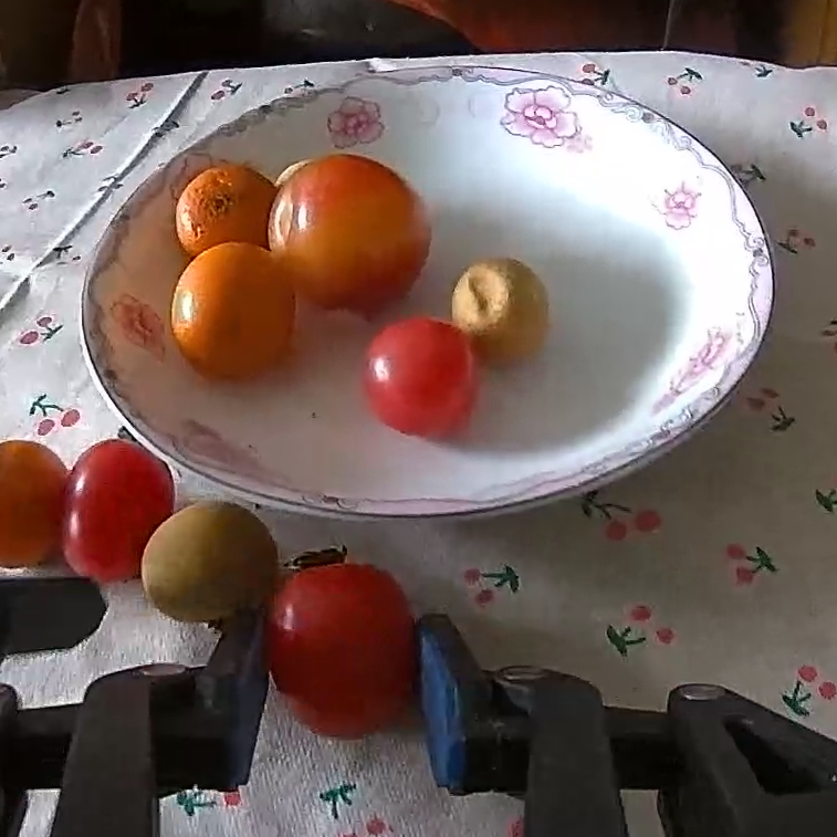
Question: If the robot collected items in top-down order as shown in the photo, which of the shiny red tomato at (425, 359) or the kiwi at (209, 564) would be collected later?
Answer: the kiwi

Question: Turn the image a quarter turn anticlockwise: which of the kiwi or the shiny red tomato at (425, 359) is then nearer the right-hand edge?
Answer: the kiwi

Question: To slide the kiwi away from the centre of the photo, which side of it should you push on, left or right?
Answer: right

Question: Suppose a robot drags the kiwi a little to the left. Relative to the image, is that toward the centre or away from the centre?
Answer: away from the centre

